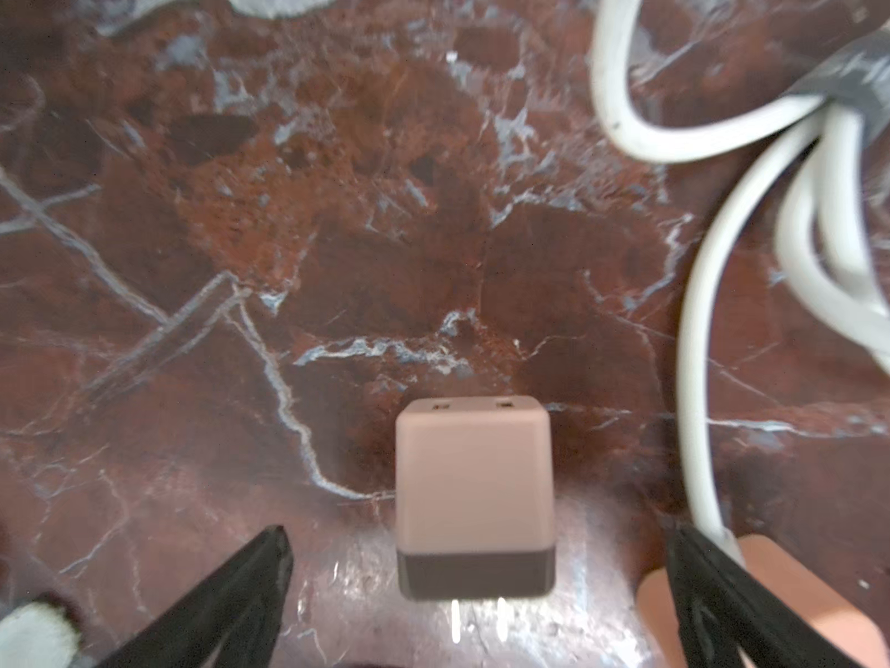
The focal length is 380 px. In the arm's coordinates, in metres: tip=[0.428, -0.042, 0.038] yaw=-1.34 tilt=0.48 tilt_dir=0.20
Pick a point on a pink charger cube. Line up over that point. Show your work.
Pink charger cube: at (474, 491)
Going straight down, the gripper lands at: (476, 544)
Offset right in the picture: about 0.000 m
Offset up in the picture: about 0.013 m
Picture right, in the arm's axes = (cos(yaw), sin(yaw)) = (cos(-1.34), sin(-1.34)) = (0.229, -0.973)
Picture up, in the arm's axes = (-sin(yaw), cos(yaw)) = (0.973, 0.229)
Move = offset right * picture right + offset up * picture up = 0.000 * (0.229, -0.973) + 0.013 * (0.973, 0.229) = (0.013, 0.003) m
Goal = tip + move = (0.428, -0.042) + (0.013, 0.003) = (0.441, -0.039) m
Distance to move = sqrt(0.013^2 + 0.003^2) = 0.013 m
Lined up before moving (within 0.02 m)? 0.013 < 0.02, so yes
